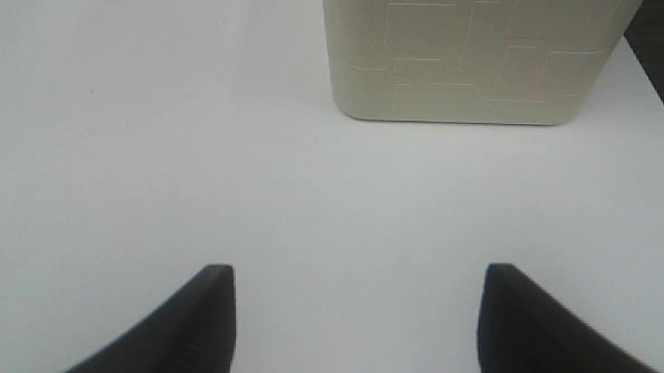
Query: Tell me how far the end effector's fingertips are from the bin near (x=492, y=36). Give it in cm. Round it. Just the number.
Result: 32
